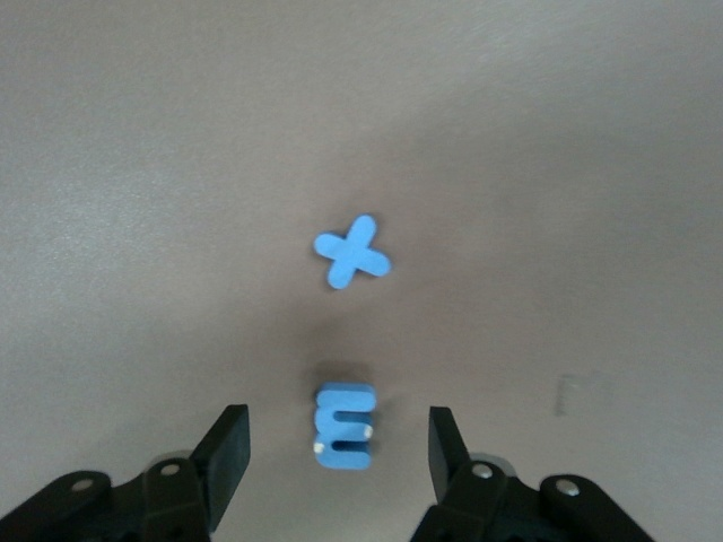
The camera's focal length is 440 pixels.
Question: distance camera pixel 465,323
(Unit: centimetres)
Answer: It's about 18.2 centimetres away.

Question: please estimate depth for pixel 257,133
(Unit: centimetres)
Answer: It's 16.3 centimetres away.

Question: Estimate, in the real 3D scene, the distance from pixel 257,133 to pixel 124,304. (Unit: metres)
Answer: Around 0.086 metres.

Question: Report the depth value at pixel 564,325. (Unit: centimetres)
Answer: 18.4 centimetres or so.

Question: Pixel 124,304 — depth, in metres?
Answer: 0.174 metres, roughly.

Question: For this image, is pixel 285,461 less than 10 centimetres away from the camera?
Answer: No

